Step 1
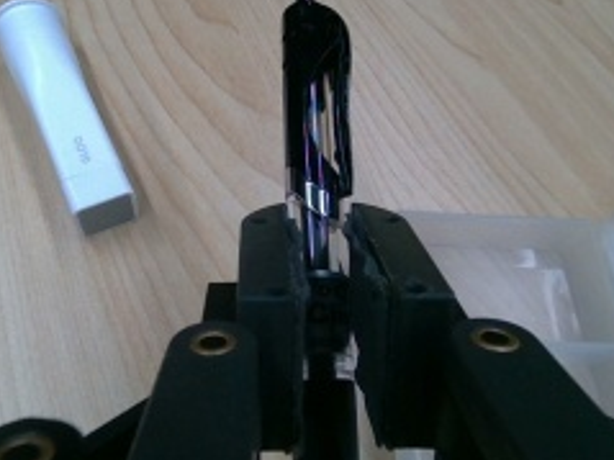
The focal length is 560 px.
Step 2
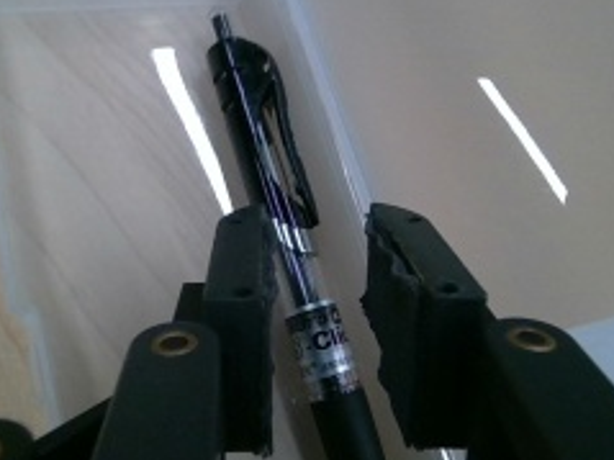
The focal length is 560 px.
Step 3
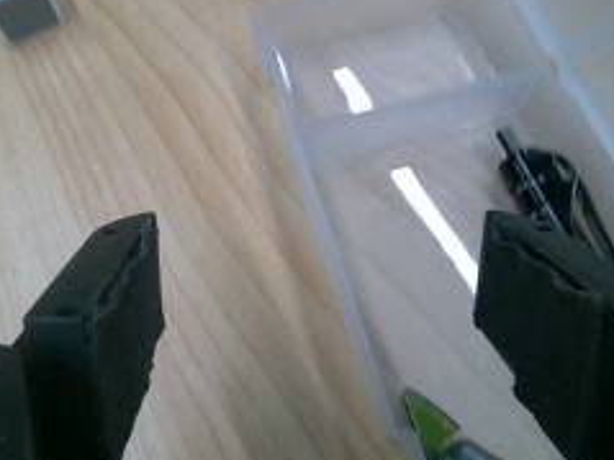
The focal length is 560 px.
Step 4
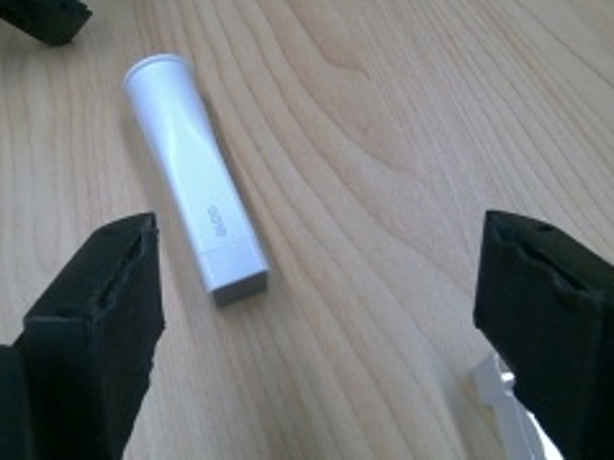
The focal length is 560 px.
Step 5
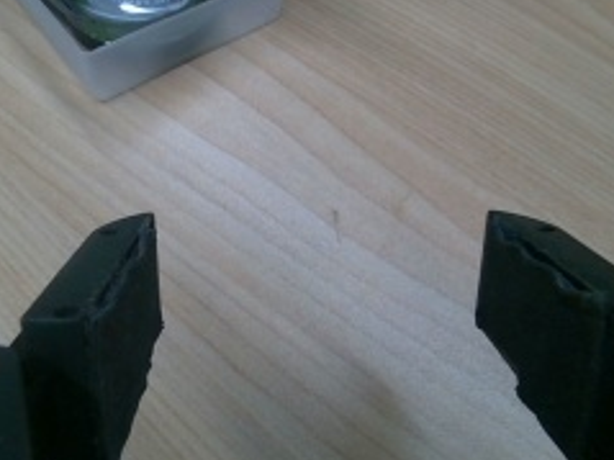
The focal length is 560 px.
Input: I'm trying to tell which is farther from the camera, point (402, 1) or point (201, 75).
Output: point (402, 1)
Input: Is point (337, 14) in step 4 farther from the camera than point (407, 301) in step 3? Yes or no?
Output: Yes
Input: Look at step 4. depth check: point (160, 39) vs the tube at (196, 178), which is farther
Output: point (160, 39)
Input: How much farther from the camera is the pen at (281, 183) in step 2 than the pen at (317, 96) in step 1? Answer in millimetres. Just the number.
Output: 32
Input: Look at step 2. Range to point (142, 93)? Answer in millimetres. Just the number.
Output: 132
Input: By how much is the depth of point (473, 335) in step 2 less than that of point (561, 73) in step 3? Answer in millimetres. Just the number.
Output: 79
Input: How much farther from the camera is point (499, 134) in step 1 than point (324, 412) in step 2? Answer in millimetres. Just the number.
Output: 110
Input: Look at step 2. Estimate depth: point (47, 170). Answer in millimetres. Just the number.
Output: 118
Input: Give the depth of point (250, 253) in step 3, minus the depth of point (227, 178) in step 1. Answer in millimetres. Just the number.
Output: -52
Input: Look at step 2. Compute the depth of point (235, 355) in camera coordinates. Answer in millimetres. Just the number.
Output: 72
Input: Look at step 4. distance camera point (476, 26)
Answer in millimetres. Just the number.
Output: 238
